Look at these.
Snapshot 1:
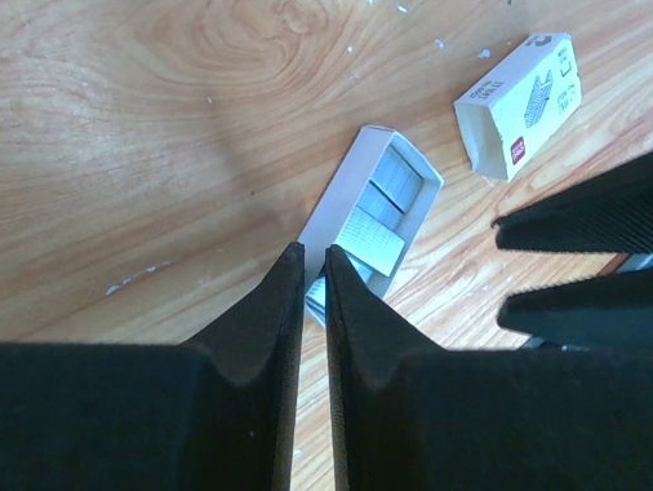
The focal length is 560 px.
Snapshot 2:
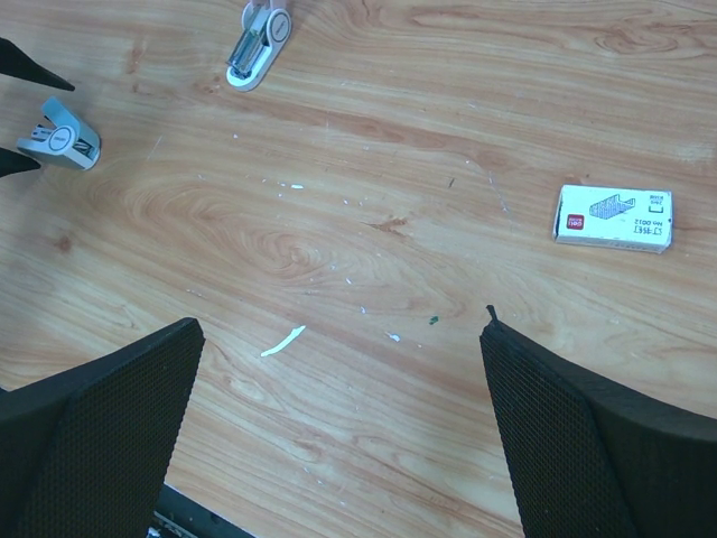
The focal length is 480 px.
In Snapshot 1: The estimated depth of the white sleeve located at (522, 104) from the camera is 0.193 m.
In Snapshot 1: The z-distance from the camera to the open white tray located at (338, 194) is 0.160 m.
